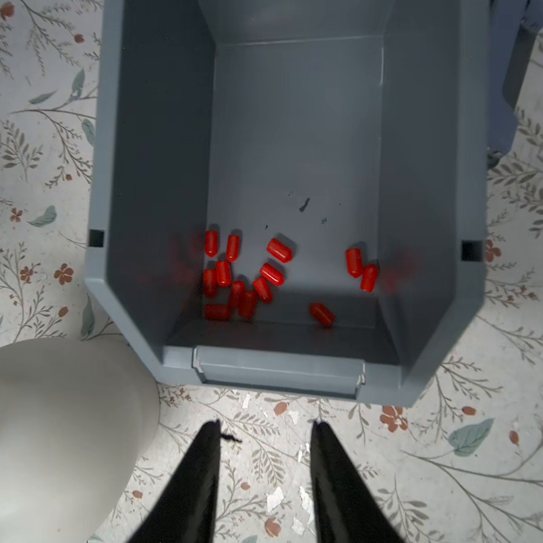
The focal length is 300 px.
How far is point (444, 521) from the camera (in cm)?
20.6
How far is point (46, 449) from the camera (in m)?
0.14
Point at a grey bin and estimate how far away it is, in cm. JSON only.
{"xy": [295, 119], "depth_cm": 22.9}
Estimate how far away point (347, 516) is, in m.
0.06
